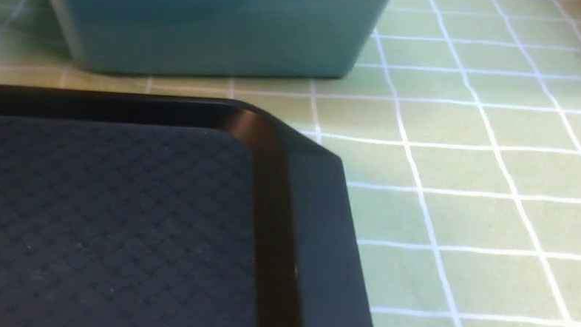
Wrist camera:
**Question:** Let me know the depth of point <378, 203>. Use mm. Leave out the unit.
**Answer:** 328

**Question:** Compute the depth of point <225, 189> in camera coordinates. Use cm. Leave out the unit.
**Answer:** 32.0

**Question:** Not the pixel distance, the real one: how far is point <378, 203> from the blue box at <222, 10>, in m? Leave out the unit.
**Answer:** 0.129

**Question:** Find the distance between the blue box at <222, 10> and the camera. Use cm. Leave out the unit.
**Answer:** 35.6

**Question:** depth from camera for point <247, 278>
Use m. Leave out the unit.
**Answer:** 0.278

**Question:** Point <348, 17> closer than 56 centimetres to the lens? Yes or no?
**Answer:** yes

